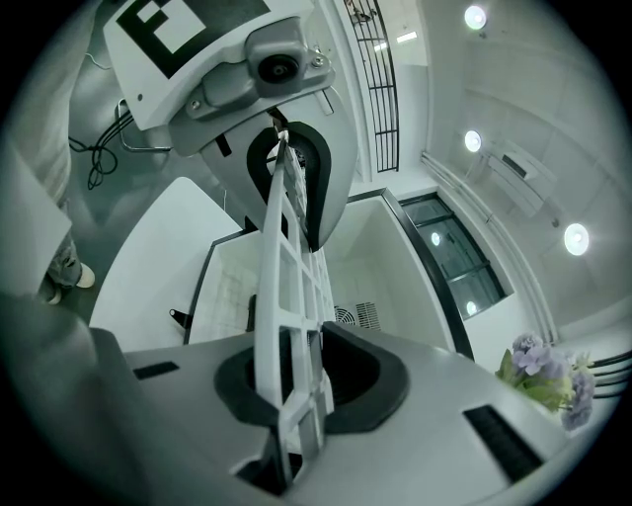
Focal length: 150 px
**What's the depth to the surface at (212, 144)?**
approx. 0.069 m

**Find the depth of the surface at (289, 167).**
approx. 0.127 m

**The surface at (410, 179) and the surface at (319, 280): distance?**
approx. 5.215 m

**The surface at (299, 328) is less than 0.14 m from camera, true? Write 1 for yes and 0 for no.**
1

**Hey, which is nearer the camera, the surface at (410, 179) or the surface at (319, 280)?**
the surface at (319, 280)

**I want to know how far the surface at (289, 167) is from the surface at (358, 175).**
approx. 5.381 m

